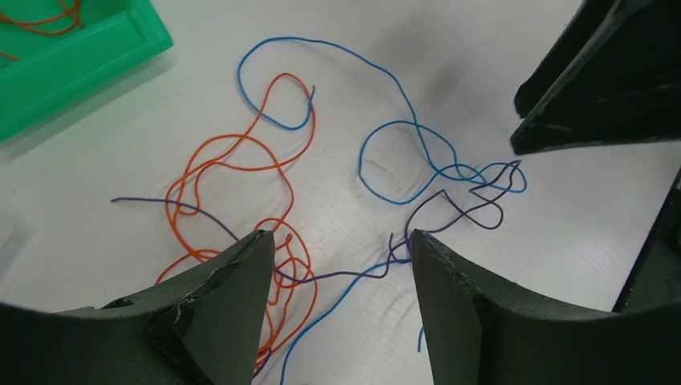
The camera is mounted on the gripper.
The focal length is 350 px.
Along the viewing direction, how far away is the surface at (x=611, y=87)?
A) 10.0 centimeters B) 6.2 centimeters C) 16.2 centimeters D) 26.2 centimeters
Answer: C
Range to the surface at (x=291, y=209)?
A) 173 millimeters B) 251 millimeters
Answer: B
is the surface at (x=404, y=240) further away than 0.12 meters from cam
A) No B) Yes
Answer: B
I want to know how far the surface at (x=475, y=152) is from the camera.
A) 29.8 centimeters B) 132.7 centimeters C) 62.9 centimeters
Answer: A
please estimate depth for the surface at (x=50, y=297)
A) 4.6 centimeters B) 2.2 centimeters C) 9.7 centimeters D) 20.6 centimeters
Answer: D
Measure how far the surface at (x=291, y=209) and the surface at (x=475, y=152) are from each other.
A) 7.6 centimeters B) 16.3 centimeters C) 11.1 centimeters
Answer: B
